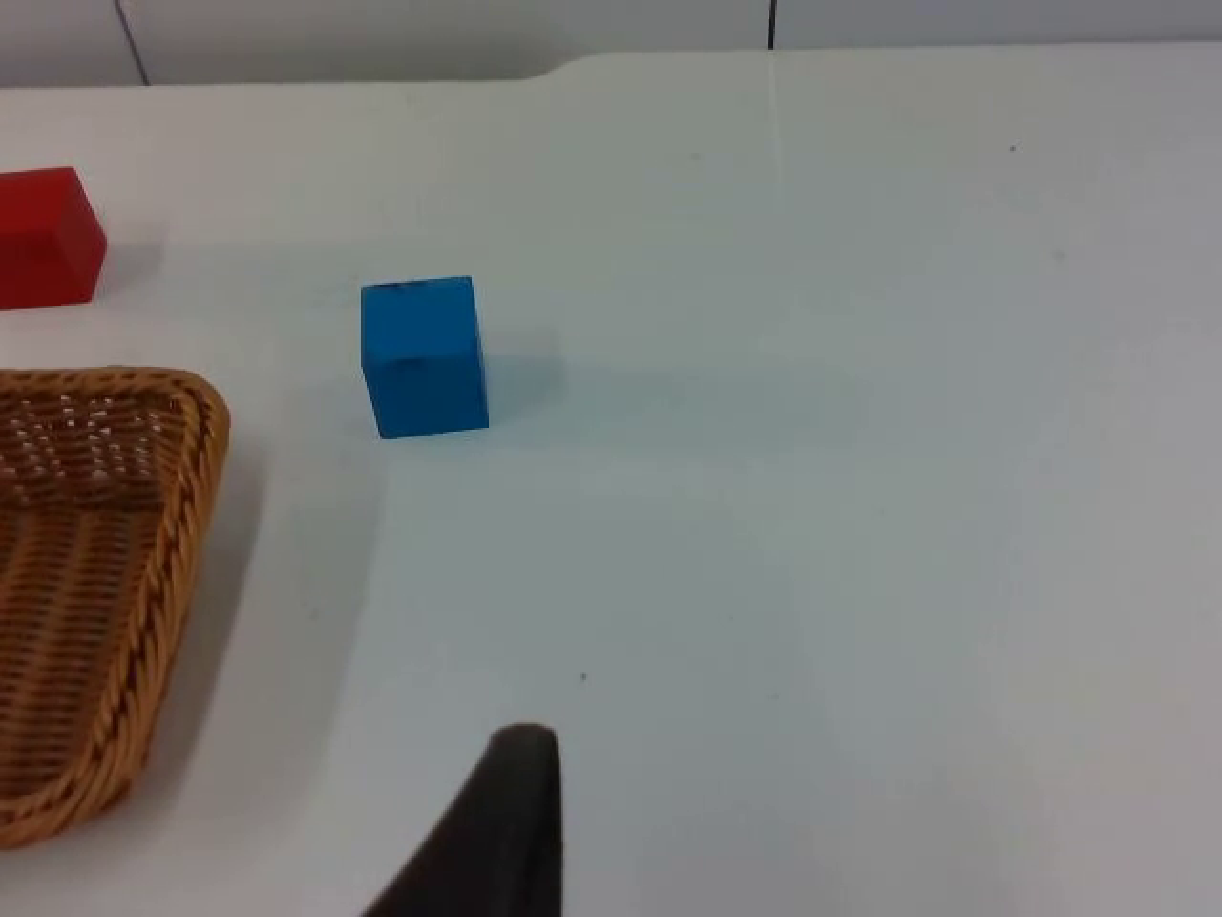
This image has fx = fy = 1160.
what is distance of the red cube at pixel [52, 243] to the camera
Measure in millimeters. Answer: 564 mm.
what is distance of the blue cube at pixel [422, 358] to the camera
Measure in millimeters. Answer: 490 mm.
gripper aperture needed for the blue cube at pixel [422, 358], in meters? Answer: 0.049 m.
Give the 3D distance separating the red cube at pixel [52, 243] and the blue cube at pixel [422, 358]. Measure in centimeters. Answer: 21.2 cm.
